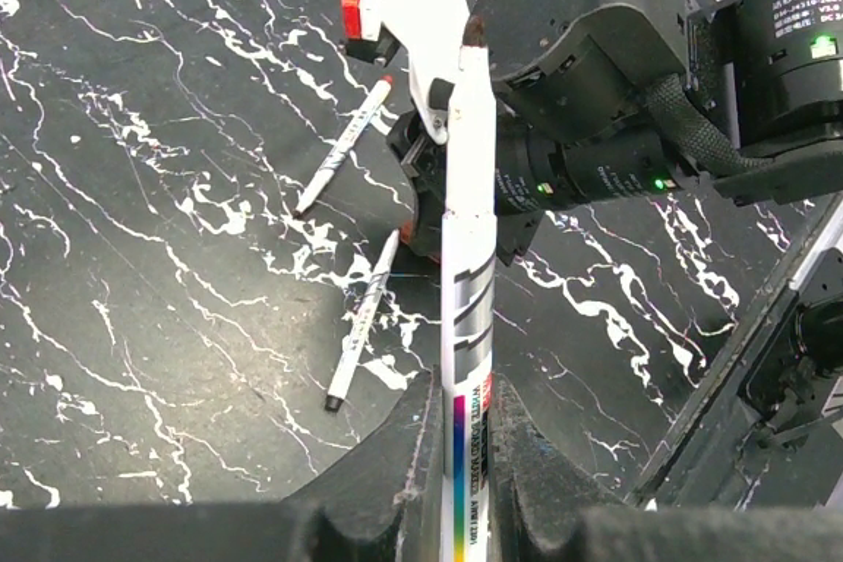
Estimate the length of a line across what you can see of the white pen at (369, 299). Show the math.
Physical span ≈ 12.8 cm
Endpoints: (329, 410), (395, 230)
Span in pixels = sqrt((395 - 329)^2 + (410 - 230)^2) = 192 px
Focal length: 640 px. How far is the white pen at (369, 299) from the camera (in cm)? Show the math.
Depth = focal length * physical span / span in pixels = 640 * 12.8 / 192 = 42.7 cm
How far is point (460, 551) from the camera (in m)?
0.126
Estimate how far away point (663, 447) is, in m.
0.464
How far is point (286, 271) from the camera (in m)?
0.398
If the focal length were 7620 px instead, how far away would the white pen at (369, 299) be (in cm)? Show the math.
Depth = focal length * physical span / span in pixels = 7620 * 12.8 / 192 = 508.0 cm
